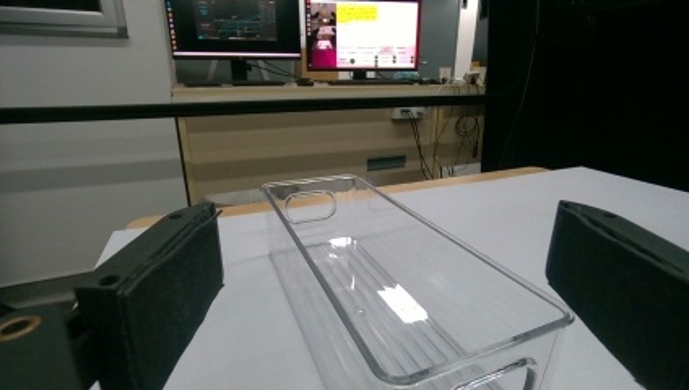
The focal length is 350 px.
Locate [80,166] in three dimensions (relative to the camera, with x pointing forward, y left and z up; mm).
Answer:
(1232, 936, 100)

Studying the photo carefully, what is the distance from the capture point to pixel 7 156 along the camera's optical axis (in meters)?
1.148

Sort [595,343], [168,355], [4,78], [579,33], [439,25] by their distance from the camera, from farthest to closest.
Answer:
1. [439,25]
2. [579,33]
3. [4,78]
4. [595,343]
5. [168,355]

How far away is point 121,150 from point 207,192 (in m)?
0.345

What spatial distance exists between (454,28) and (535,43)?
3315 millimetres

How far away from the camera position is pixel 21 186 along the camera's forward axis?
118.6cm

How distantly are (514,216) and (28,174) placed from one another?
4.876 feet

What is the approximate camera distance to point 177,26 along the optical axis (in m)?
1.565

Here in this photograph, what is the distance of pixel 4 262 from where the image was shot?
123.6cm

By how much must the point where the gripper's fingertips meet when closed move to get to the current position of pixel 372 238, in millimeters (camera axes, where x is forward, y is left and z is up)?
(223, -16, -34)

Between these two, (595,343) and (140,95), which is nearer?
(595,343)

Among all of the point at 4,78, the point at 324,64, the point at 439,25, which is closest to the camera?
the point at 4,78

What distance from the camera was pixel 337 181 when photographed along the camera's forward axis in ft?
1.179

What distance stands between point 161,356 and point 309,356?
7.67 inches

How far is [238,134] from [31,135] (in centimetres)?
66.2

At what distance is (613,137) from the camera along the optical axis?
4.465 ft

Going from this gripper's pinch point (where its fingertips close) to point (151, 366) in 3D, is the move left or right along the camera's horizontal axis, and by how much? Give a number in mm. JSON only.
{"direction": "left", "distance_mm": 45}

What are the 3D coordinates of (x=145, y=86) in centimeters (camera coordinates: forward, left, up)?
(122.6, 70.2, 37.8)

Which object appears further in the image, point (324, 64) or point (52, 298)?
point (324, 64)

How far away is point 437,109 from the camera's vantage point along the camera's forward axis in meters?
1.745

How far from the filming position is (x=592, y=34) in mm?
1368

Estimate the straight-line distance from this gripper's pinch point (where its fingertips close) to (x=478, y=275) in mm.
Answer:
124

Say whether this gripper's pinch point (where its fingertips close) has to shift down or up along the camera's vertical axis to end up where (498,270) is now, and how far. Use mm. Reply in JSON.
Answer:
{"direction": "down", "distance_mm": 34}

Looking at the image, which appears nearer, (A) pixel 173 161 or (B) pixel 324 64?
(A) pixel 173 161

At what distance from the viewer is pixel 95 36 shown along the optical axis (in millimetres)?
1127

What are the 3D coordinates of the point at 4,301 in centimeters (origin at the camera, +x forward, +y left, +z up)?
(124.3, 121.1, -37.8)

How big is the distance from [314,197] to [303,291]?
13.4 cm
